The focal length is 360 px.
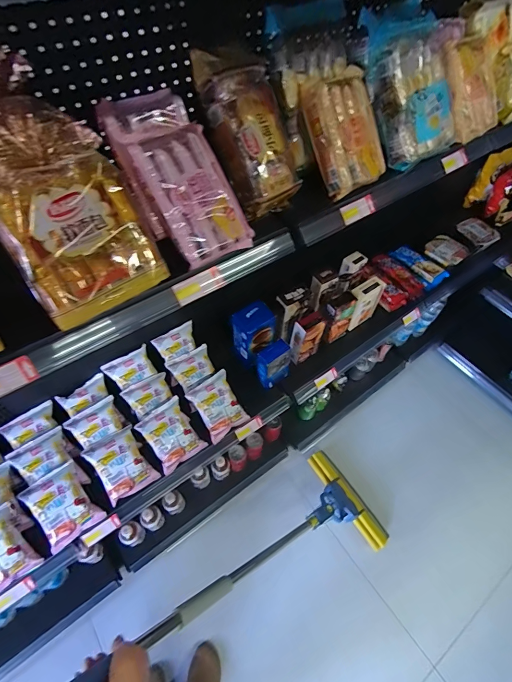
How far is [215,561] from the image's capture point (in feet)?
4.037

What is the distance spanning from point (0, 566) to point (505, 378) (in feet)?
6.233

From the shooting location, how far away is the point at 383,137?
0.811 meters

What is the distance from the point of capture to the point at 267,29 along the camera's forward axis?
62.4 centimetres

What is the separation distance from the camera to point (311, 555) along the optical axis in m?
1.260

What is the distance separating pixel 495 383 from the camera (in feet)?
5.348

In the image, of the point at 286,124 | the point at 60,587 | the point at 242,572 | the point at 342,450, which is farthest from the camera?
the point at 342,450

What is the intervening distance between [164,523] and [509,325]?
1567 mm

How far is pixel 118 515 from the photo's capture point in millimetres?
933

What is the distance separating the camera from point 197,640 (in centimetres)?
113.0

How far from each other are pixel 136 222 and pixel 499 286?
1.449 meters

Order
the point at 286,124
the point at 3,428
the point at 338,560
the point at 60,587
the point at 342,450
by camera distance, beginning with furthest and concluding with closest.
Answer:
the point at 342,450 > the point at 338,560 > the point at 60,587 > the point at 3,428 > the point at 286,124

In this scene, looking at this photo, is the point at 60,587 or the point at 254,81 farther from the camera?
the point at 60,587

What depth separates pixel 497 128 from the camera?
3.123 feet

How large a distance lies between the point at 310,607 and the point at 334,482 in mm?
408

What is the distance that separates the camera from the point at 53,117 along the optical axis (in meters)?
0.479

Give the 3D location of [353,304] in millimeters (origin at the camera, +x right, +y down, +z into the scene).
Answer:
(305, -115, 1123)

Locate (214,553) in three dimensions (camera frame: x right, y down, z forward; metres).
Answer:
(-0.144, 0.739, 1.244)

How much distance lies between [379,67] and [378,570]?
146.2cm

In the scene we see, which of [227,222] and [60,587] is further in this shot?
[60,587]

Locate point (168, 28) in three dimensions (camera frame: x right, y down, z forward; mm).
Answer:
(-134, -481, 550)

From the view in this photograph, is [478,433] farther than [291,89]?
Yes

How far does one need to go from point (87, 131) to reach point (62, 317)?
0.870 feet
